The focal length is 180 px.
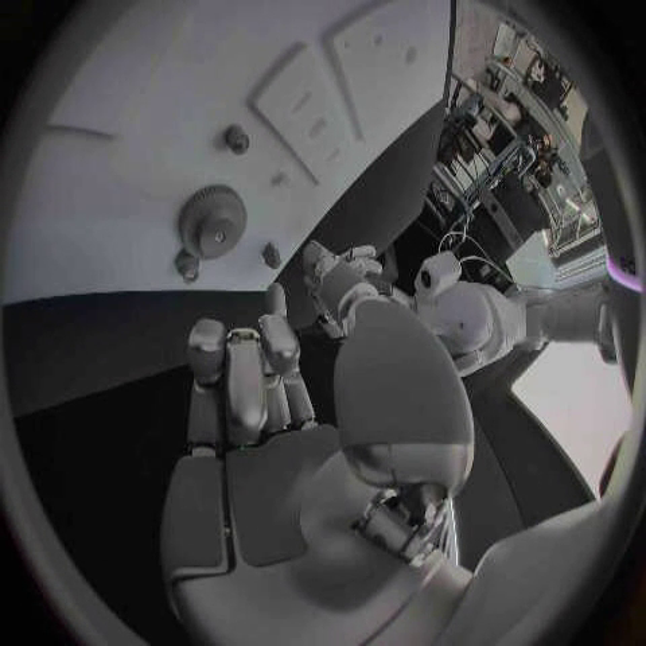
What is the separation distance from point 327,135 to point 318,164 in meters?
0.029

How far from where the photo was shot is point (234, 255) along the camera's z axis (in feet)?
0.628

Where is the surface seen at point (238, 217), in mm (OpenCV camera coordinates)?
(-69, -73, 139)

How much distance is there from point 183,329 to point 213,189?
18.1 cm

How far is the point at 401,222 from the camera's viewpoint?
51.2 centimetres

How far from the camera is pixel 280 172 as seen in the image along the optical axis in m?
0.146

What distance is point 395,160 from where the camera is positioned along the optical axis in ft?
0.764

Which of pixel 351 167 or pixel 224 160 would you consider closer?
pixel 224 160

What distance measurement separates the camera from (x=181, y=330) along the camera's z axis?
0.711 feet

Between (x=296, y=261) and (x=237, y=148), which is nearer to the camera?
(x=237, y=148)

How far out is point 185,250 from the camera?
0.135 metres

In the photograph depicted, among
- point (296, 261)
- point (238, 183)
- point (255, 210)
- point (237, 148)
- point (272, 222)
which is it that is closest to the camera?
point (237, 148)

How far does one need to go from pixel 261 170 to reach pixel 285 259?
0.471 feet

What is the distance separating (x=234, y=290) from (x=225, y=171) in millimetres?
148

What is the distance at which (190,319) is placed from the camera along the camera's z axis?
0.216 meters

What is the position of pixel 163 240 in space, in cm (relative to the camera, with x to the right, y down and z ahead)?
(-12.9, -5.4, 11.1)

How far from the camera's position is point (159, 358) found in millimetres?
219
